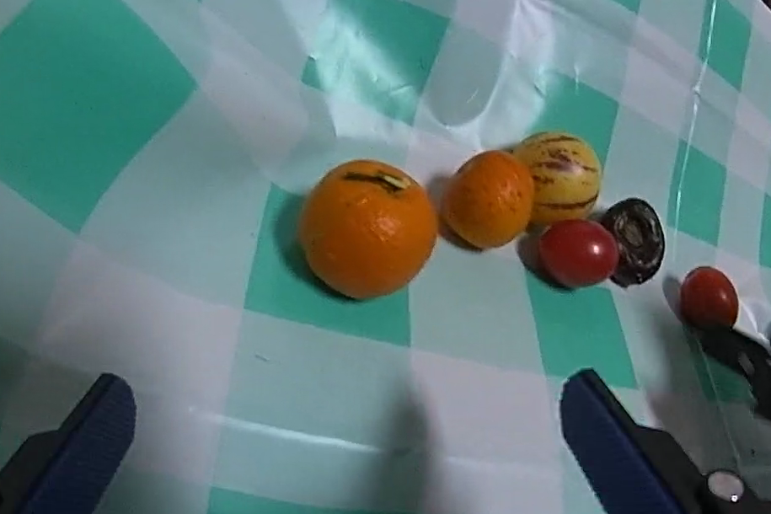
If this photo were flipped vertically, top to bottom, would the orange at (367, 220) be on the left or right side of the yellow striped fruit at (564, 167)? left
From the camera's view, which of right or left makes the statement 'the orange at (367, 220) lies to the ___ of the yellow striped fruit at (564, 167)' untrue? right
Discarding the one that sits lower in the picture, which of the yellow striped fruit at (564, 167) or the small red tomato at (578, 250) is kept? the yellow striped fruit
